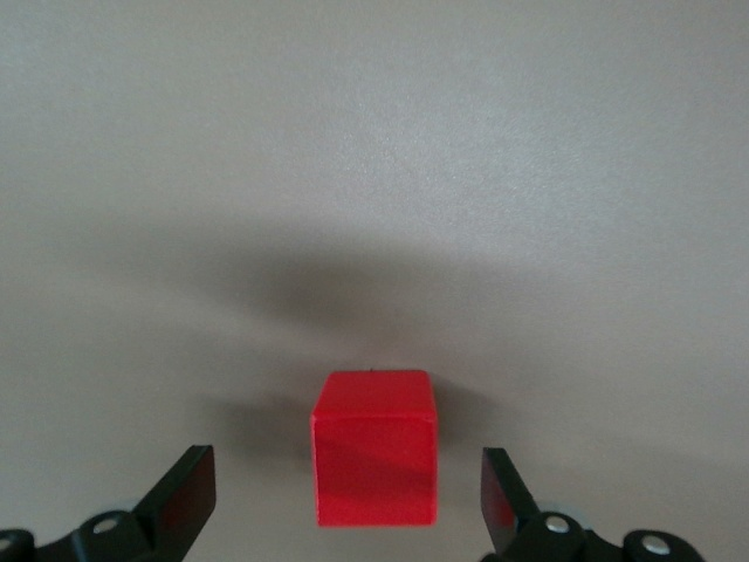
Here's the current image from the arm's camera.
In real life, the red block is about 61mm long.
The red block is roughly 43mm across.
